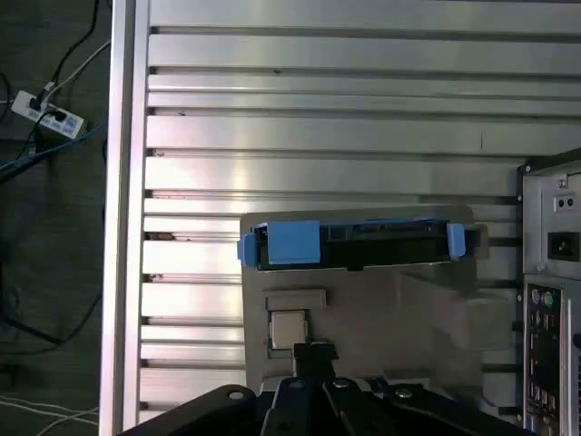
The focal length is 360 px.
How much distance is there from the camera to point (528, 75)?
35.0 centimetres

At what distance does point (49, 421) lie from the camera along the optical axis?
1165 mm

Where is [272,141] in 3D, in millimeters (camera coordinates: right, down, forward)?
(-15, -77, 345)

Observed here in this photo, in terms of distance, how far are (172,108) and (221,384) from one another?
0.268m

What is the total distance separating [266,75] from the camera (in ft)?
1.143

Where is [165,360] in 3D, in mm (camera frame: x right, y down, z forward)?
(-116, 131, 340)

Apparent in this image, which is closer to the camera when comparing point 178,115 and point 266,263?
point 266,263

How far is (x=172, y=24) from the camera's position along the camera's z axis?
349mm

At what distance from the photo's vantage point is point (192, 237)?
1.127 ft

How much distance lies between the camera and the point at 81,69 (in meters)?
1.206

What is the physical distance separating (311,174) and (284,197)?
3.4cm

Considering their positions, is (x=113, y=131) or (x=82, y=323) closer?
(x=113, y=131)

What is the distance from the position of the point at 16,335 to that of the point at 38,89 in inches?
32.26

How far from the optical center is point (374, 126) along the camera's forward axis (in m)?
0.345

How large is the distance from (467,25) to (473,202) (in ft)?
0.568

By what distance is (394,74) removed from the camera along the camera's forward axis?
34.8 cm

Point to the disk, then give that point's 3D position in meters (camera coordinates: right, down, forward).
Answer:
(354, 246), at (0.034, 0.013, 0.185)

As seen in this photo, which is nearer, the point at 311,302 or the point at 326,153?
the point at 311,302
